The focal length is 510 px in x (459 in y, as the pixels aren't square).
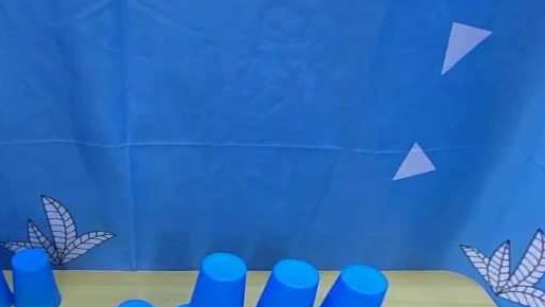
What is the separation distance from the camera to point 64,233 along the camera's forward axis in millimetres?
626

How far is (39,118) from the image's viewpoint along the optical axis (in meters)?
0.540

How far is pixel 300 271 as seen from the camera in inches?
19.65

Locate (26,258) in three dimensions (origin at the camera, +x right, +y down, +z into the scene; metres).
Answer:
(-0.287, 0.132, 0.552)

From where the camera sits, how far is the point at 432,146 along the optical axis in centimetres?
65.7

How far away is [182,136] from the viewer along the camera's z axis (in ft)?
1.926

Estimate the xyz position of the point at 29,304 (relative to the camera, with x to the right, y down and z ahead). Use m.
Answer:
(-0.294, 0.201, 0.565)

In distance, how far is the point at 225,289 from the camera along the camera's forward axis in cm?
48.1

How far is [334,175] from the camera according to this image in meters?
0.656

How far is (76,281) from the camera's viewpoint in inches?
25.71

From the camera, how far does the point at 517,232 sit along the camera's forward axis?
2.333 feet
